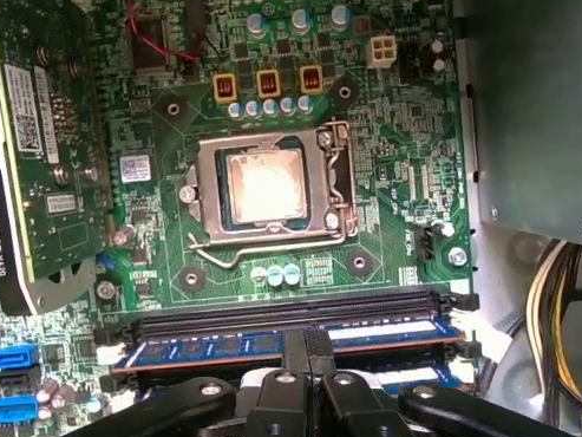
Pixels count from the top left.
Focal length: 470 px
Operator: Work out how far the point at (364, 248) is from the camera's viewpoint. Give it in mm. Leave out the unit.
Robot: 210
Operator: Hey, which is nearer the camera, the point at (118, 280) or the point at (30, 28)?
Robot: point at (30, 28)
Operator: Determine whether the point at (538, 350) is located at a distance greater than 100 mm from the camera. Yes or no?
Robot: yes
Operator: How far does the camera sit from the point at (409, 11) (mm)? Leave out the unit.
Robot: 201
